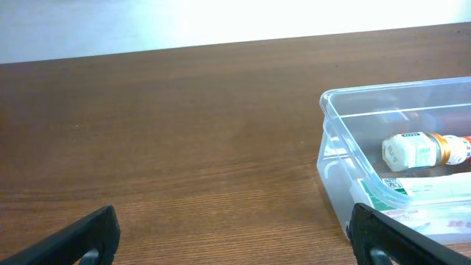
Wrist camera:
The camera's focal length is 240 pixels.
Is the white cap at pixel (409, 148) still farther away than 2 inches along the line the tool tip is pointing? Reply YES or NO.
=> YES
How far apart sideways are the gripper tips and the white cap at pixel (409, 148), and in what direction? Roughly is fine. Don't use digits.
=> Right: seven inches
